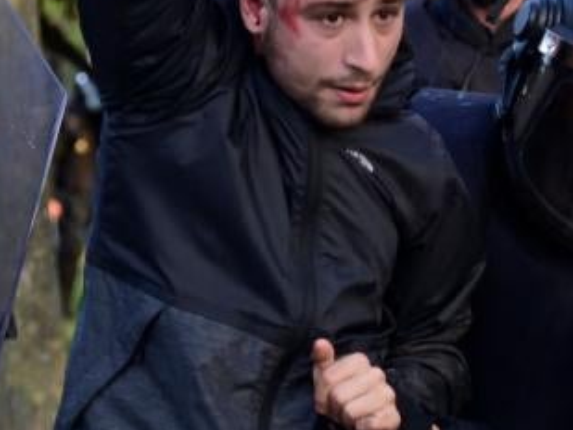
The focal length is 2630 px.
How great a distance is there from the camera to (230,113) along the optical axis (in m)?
3.56

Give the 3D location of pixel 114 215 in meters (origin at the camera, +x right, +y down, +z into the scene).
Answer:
(-0.24, 0.00, 3.59)

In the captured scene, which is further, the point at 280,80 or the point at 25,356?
the point at 25,356

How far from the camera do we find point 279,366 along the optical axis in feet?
11.4

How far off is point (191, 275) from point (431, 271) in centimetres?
35

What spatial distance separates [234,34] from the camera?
3.63 metres

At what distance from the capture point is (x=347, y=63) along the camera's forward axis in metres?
3.52

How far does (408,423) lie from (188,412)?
29 centimetres

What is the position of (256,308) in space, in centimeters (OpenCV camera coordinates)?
(-4, 12, 348)

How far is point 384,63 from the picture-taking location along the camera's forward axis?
3558 mm

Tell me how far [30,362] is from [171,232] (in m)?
5.09

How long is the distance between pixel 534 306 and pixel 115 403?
634 mm

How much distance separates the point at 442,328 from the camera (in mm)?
3629

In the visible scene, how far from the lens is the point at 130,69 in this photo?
3532 mm

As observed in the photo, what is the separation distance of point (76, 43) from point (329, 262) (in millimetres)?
14592

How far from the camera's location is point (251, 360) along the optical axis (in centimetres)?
346

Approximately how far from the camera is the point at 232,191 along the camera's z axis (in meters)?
3.50

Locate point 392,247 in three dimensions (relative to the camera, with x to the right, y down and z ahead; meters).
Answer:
(0.14, 0.04, 3.59)

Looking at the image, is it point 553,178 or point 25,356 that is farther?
point 25,356

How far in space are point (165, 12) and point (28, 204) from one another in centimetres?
127

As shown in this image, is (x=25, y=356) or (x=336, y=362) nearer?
(x=336, y=362)
